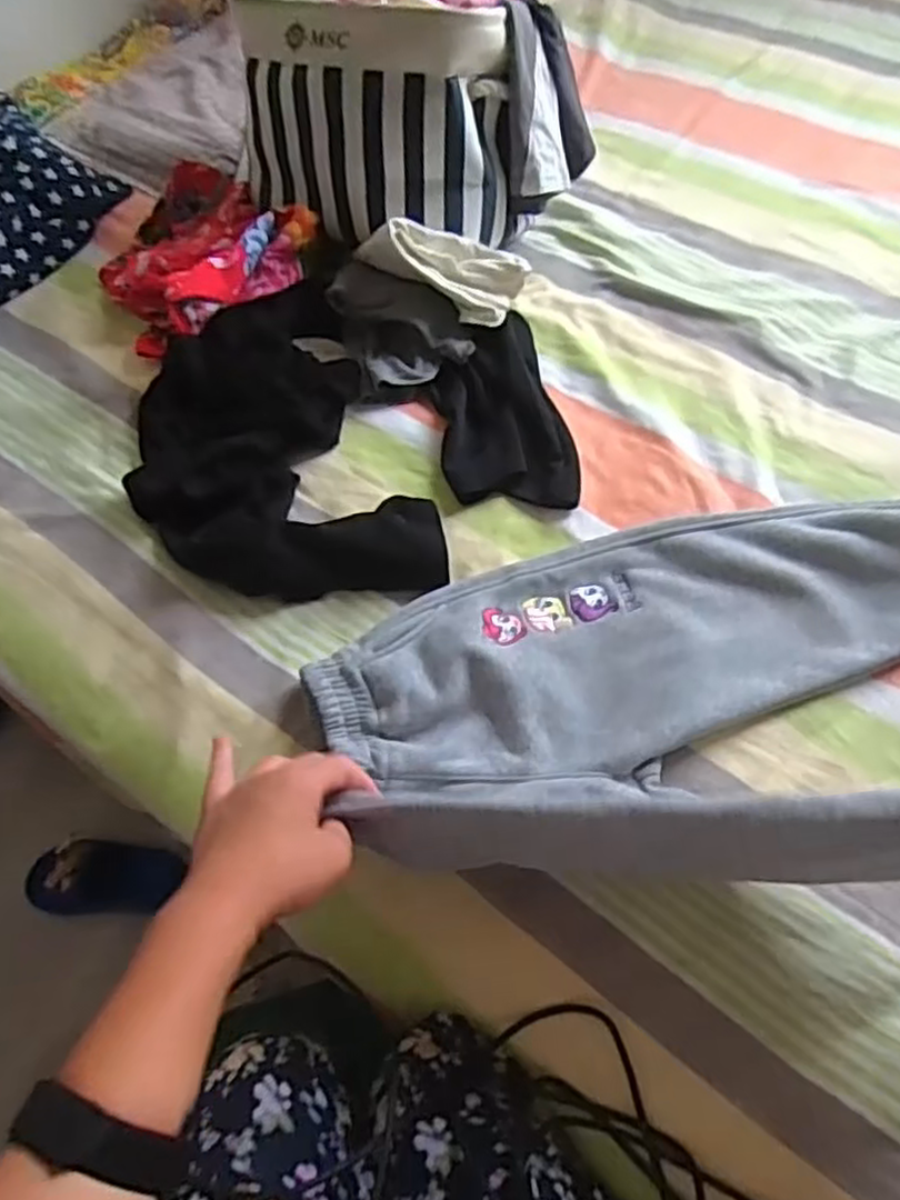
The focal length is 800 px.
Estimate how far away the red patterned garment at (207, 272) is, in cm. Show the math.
Endpoints: (122, 308), (303, 208)
Real size ≈ 23.1 cm
Apparent size = sqrt((303 - 122)^2 + (308 - 208)^2) = 207 px
Depth = focal length * real size / apparent size = 800 * 23.1 / 207 = 89.3 cm
